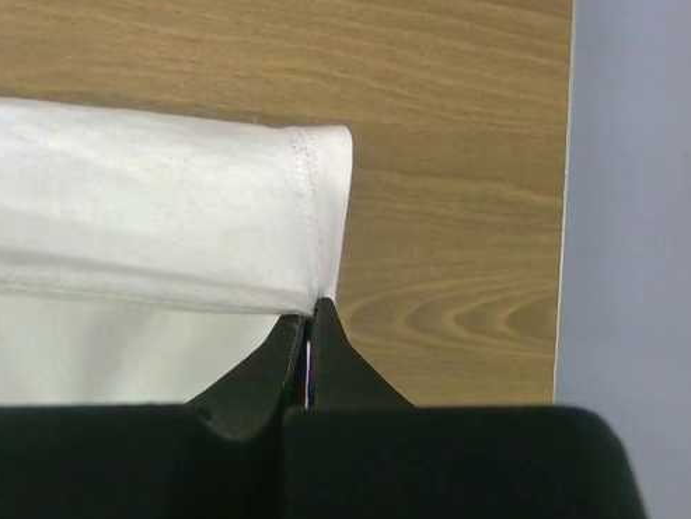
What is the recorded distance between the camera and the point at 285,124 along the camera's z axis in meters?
0.21

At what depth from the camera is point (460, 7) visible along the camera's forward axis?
0.776ft

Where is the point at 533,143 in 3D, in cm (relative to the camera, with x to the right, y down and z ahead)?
(8.7, -5.4, 25.4)

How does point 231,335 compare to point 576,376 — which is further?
point 576,376

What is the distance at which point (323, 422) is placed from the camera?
3.4 centimetres

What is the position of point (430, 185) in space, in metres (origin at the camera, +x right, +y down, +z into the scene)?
(0.036, -0.031, 0.232)

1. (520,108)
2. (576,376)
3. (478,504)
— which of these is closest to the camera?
(478,504)

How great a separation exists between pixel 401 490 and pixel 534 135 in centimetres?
24.8

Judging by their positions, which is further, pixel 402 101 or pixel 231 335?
pixel 402 101

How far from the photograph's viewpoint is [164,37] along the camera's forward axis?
18.8 cm

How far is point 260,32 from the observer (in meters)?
0.20

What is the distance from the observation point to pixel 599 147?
0.27 metres

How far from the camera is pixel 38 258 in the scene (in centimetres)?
17.0

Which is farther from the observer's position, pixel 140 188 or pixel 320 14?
pixel 320 14

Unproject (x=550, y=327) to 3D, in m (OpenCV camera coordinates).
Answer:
(0.095, 0.032, 0.259)

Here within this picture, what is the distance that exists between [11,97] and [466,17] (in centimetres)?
18.2

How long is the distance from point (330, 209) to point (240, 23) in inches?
3.01

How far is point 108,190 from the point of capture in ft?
0.57

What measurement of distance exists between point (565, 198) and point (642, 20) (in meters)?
0.10

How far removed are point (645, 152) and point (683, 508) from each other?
0.17 meters

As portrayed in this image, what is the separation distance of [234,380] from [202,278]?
0.10 meters

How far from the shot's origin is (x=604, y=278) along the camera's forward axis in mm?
279

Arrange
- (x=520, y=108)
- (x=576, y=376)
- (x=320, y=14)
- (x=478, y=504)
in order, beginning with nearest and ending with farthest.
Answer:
(x=478, y=504), (x=320, y=14), (x=520, y=108), (x=576, y=376)
